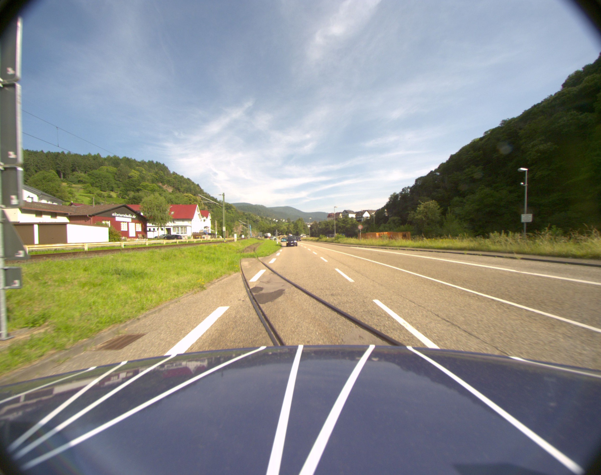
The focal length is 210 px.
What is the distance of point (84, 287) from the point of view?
5667mm

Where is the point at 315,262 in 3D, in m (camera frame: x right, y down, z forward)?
(0.87, 1.46, 13.67)

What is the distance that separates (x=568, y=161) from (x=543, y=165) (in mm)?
7365

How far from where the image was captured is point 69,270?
673 cm

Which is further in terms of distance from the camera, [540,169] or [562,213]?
[540,169]

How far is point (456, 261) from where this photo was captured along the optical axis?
11033 millimetres

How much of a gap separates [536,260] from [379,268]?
6.95 metres

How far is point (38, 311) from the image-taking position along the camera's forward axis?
14.4ft

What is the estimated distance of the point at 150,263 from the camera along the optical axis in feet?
31.9

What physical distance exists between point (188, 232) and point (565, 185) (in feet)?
397

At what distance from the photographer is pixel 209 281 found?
7920 mm

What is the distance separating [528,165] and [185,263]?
118261 mm

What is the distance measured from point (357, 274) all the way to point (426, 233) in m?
38.0

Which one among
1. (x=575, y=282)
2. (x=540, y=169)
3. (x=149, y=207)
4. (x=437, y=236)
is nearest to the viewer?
(x=575, y=282)

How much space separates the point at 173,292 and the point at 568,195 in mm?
104364

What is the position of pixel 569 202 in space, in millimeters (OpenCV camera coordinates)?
(83012, -11548, 65493)

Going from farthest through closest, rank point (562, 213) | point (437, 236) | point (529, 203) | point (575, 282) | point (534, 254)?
point (529, 203) > point (562, 213) > point (437, 236) > point (534, 254) > point (575, 282)

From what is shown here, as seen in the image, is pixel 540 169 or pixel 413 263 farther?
pixel 540 169

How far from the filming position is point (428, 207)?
41.0m

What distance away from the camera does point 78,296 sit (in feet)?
17.0

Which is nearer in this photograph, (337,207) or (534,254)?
(534,254)

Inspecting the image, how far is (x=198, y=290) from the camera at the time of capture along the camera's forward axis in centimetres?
678

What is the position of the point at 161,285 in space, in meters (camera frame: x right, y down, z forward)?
(-4.46, 1.46, 6.71)
